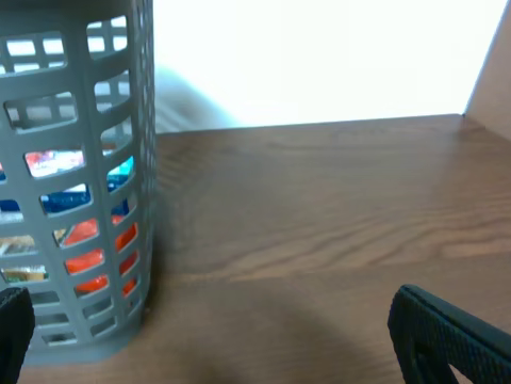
**Please state the horizontal and vertical adjustment that aligns the gripper's axis with the basket @ (15, 176).
Options: left by 3.2 inches, up by 0.6 inches | right by 3.2 inches, up by 0.6 inches**
left by 3.2 inches, up by 0.6 inches

**how far ahead along the gripper direction is the basket @ (15, 176)
Options: 2.4 inches | 5.2 inches**
2.4 inches

